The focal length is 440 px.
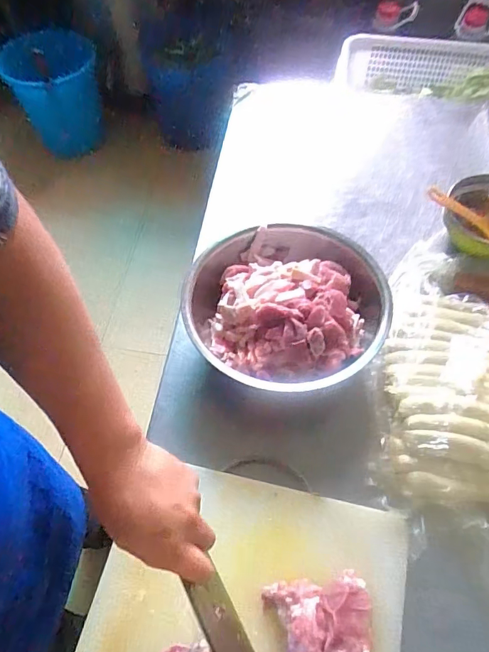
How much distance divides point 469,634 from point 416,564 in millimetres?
82

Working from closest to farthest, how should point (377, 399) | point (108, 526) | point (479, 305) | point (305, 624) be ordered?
point (108, 526), point (305, 624), point (377, 399), point (479, 305)

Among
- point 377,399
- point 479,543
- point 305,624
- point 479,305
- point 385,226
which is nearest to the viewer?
point 305,624

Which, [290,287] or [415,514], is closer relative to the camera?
[415,514]

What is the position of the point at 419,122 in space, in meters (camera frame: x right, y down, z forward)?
(0.340, -0.390, 0.938)

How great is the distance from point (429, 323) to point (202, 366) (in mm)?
316

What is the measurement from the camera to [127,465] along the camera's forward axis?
1.051 feet

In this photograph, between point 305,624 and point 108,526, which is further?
point 305,624

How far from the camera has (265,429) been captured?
0.584m

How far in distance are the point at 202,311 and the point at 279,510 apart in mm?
290

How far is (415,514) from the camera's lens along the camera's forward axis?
483mm

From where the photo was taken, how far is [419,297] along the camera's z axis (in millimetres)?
650

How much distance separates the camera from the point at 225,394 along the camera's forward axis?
0.599 m

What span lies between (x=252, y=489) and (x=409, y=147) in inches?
28.56

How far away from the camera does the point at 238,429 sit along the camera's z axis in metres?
0.584

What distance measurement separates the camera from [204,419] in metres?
0.593

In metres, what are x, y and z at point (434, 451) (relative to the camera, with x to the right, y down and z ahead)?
(0.218, 0.145, 0.499)

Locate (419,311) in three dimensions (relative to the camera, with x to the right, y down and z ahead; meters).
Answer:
(0.244, -0.017, 0.636)

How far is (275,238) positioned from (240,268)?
0.243 ft

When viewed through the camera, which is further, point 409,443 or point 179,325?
point 179,325

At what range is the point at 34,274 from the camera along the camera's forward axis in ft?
0.953

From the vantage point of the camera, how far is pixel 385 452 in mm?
522

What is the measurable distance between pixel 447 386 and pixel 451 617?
0.257m
